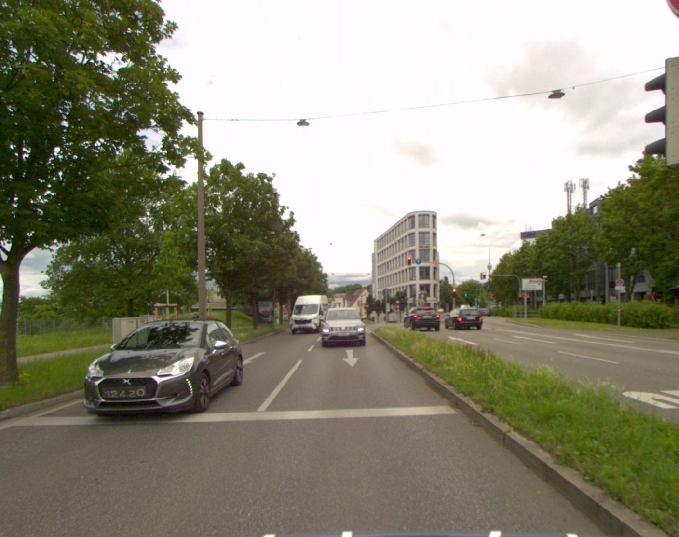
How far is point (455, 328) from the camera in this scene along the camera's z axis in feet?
92.9

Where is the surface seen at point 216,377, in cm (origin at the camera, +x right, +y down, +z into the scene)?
(-209, 188, 739)

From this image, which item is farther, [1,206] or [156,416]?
[1,206]

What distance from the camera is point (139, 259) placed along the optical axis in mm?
29717

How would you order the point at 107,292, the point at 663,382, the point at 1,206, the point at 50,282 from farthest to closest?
1. the point at 50,282
2. the point at 107,292
3. the point at 663,382
4. the point at 1,206

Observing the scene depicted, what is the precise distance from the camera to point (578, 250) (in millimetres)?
55139

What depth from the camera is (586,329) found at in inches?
1046

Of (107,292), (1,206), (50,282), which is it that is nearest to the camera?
(1,206)

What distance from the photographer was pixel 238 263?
23.6m

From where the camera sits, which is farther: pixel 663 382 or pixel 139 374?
pixel 663 382

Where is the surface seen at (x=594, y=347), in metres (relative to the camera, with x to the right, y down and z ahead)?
(9.68, 3.02, 16.22)

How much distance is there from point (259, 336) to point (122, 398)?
1966 centimetres

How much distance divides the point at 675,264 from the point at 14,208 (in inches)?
1549

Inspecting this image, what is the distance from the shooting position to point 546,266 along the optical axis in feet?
209

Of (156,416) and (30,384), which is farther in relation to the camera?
(30,384)

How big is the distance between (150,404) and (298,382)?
4401 millimetres

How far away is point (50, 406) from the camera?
763 cm

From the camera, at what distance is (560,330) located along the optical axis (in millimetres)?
25976

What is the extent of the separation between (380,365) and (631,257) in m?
35.9

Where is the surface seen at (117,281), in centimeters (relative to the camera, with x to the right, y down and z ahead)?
(-1441, 99, 2895)

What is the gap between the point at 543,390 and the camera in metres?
6.26

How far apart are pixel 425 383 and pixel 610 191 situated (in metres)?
45.7

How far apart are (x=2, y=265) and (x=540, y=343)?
1773cm
